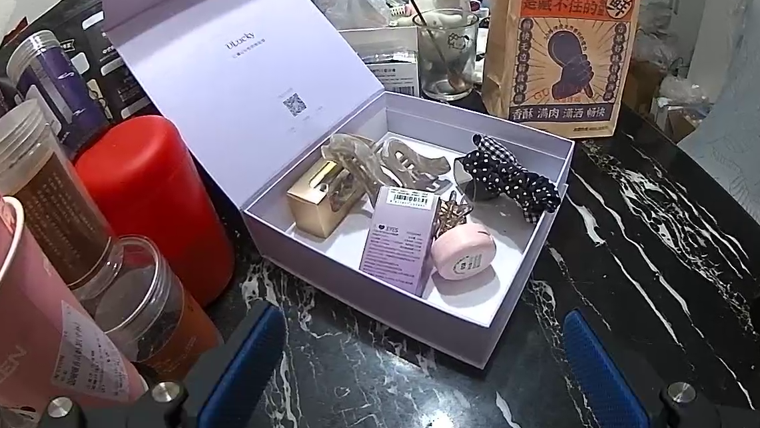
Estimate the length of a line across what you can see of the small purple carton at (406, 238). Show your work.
Actual size ≈ 5.1 cm
Edges: (369, 229), (430, 245)
Apparent size = √((430 − 369)² + (245 − 229)²) = 63 px
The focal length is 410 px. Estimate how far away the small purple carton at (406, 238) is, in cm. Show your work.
Distance = focal length × actual size / apparent size = 410 × 5.1 / 63 = 33.2 cm
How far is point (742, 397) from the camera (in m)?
0.223
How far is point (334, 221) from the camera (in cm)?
37.3
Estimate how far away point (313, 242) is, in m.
0.368
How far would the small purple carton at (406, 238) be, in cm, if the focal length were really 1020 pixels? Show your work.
Distance = focal length × actual size / apparent size = 1020 × 5.1 / 63 = 82.6 cm
